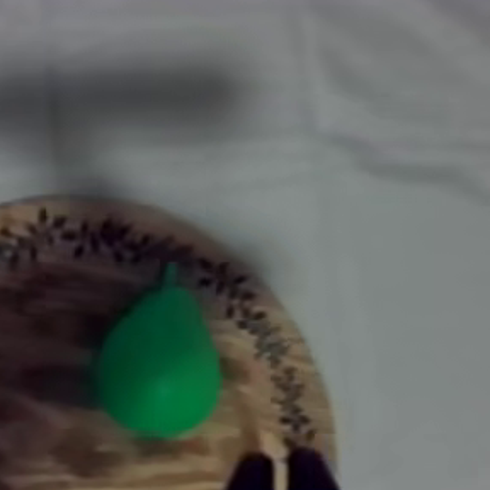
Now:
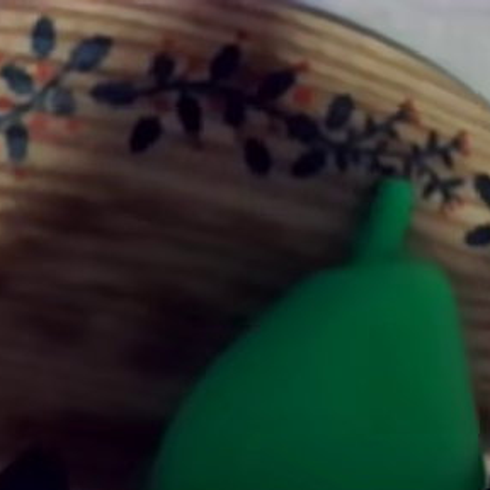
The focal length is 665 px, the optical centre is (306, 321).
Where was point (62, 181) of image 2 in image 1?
[49, 268]
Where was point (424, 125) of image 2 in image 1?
[177, 242]
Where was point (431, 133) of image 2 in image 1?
[180, 245]
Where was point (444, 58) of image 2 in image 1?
[184, 217]
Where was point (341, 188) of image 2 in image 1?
[149, 267]
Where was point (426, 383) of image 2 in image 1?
[178, 317]
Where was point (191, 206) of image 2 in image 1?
[96, 277]
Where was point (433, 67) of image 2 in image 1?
[178, 220]
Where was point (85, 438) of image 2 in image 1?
[54, 376]
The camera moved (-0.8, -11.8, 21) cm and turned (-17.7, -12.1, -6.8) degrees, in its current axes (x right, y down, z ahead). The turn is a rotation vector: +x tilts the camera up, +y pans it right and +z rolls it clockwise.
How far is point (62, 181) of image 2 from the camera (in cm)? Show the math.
Same point in image 1: (49, 268)
Lens distortion: too large to triangulate
Depth ~ 12.2 cm
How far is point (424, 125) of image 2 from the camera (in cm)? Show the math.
Same point in image 1: (177, 242)
Lens distortion: too large to triangulate
Depth ~ 12.8 cm
